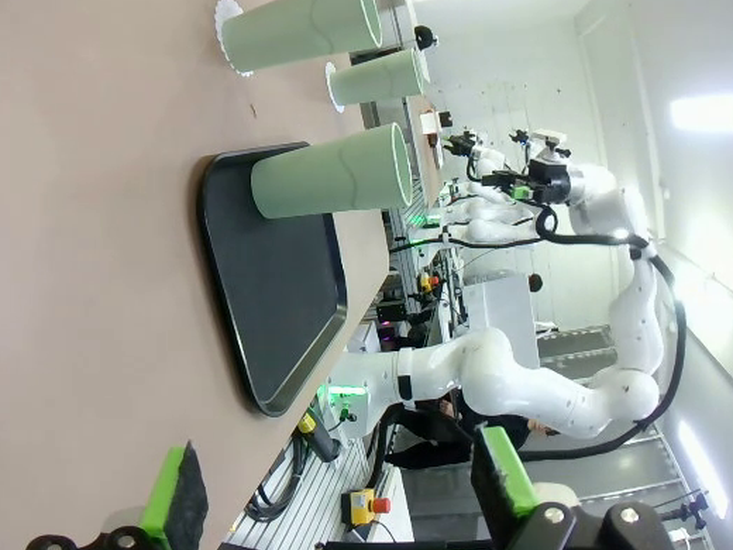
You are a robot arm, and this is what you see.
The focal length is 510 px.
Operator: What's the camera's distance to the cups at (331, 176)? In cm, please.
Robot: Looks like 49.2 cm.
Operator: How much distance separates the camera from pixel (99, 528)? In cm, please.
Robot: 25.7 cm, roughly.
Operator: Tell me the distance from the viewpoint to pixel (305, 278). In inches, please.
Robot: 25.4 in from the camera.
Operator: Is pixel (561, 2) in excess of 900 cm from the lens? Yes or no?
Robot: no
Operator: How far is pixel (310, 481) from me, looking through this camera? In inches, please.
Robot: Approximately 36.2 in.
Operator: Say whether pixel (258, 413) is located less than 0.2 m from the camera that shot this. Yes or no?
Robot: no
